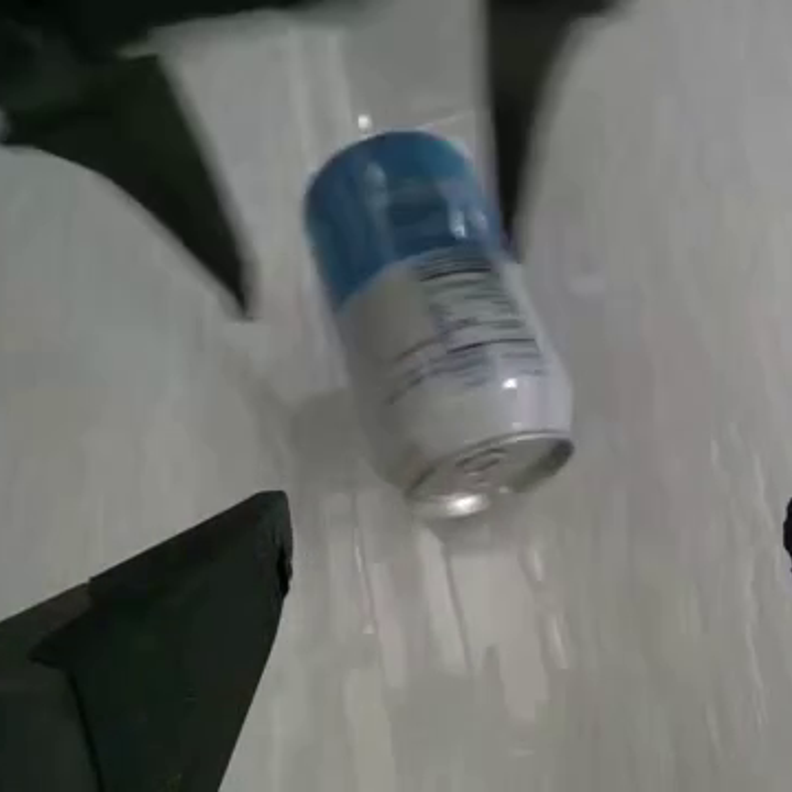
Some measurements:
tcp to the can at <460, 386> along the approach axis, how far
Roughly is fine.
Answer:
The can at <460, 386>: 8cm.
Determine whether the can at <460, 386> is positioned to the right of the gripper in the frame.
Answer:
No
